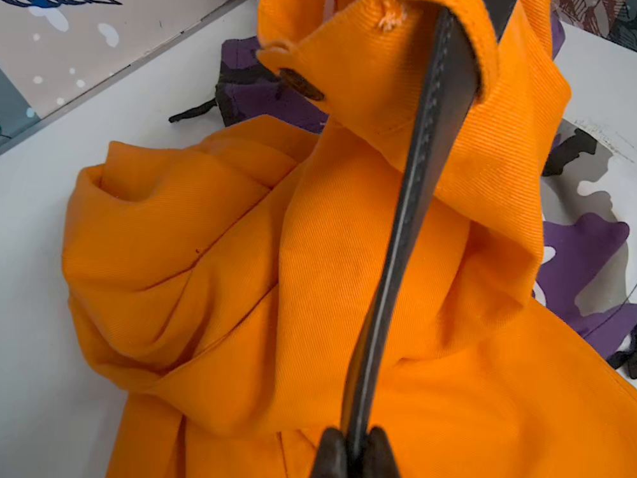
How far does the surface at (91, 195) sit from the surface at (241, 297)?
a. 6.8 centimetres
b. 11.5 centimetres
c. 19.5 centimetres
b
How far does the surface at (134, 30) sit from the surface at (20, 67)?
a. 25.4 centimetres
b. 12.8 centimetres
b
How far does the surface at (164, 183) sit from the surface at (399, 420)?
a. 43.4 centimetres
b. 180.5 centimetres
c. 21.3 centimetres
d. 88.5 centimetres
c
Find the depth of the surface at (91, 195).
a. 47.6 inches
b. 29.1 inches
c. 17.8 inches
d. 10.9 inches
d
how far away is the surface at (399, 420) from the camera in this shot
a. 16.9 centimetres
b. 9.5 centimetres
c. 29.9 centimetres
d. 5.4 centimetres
c
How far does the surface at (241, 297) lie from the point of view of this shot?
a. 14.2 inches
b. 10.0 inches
b
